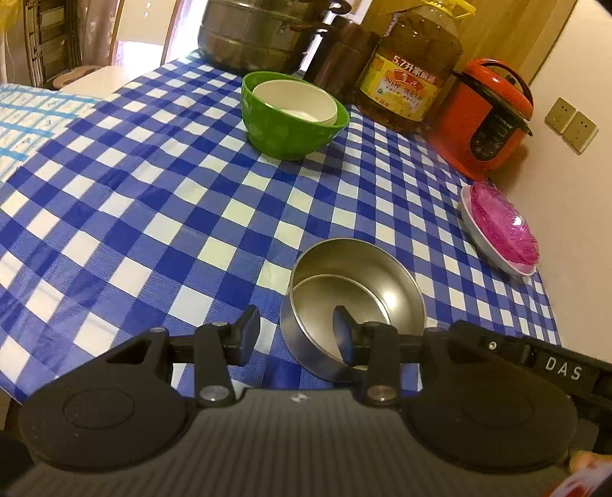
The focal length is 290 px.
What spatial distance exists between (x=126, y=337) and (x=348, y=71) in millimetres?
616

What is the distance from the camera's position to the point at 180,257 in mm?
225

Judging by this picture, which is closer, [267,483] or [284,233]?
[267,483]

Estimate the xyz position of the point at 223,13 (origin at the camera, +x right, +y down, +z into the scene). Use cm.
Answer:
(-14.4, -44.0, 40.6)

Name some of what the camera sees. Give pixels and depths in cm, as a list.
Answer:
- white bowl (295,99): 37.7 cm
- green bowl (283,138): 32.4 cm
- blue checked tablecloth (153,214): 23.9 cm
- steel bowl (363,283): 23.1 cm

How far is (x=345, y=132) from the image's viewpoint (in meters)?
0.487

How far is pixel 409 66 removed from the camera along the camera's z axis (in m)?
0.455

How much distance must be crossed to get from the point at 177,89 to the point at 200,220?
0.290m

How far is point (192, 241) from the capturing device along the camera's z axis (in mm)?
240

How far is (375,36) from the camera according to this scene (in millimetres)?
471

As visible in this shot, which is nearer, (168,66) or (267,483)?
(267,483)

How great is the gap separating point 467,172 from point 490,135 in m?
0.112

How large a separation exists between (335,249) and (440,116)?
553 millimetres

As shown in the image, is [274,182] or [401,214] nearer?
[274,182]

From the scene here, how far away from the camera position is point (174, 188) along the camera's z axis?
0.879ft

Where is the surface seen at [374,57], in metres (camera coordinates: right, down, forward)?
(0.163, -0.397, 0.505)

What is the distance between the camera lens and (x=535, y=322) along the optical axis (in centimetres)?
34.0

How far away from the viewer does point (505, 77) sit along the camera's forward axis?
1.618 ft
